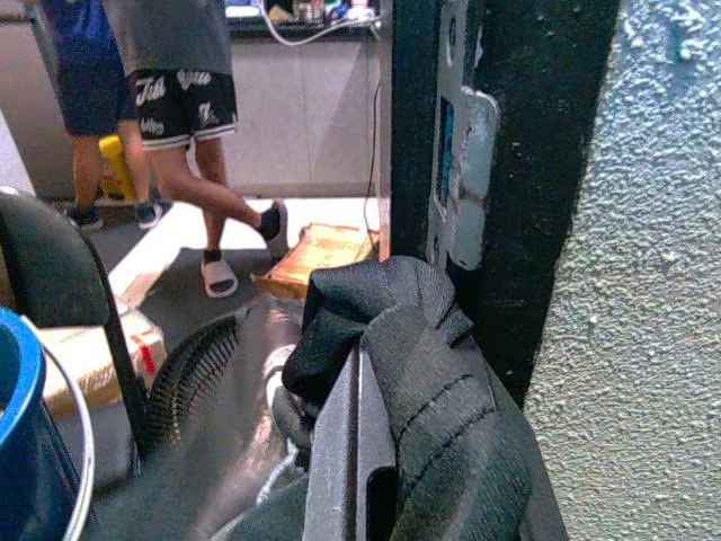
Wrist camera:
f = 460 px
> If I'm looking through this camera, how far away is the spot at pixel (x=383, y=363)? Roughly is fine.
Around 0.08 m.
> how far between the spot at pixel (x=455, y=189) and the spot at pixel (x=397, y=371)
Roughly is fine.
Around 0.05 m.
> Pick the farther one: the spot at pixel (x=341, y=448) or the spot at pixel (x=700, y=58).
The spot at pixel (x=700, y=58).
> Give the depth of the spot at pixel (x=397, y=371) relative to the camera. Roughly is fine.
Around 0.08 m.
> Could you estimate how far the spot at pixel (x=470, y=160) is from the camera? Roughly is fine.
Around 0.10 m.
> Could you figure out which of the spot at pixel (x=455, y=189) and the spot at pixel (x=132, y=70) is farther away?
The spot at pixel (x=132, y=70).
